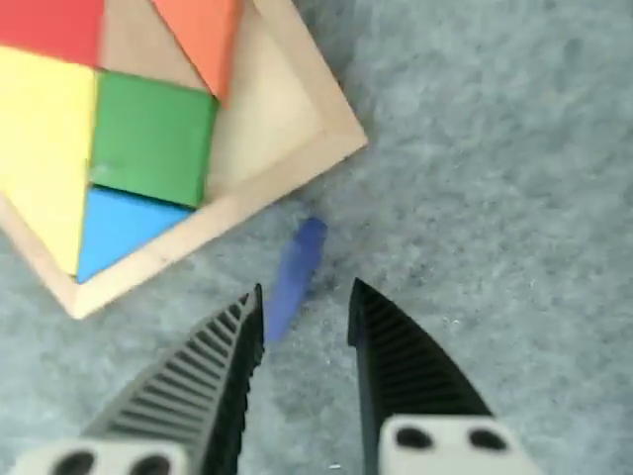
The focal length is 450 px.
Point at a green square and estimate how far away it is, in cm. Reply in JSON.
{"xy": [152, 129], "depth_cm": 14.1}
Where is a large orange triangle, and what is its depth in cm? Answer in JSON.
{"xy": [203, 25], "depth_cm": 13.3}
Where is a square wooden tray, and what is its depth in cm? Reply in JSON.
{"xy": [289, 126], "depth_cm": 14.6}
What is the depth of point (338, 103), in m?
0.140
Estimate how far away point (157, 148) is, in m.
0.143
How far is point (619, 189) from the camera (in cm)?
15.3
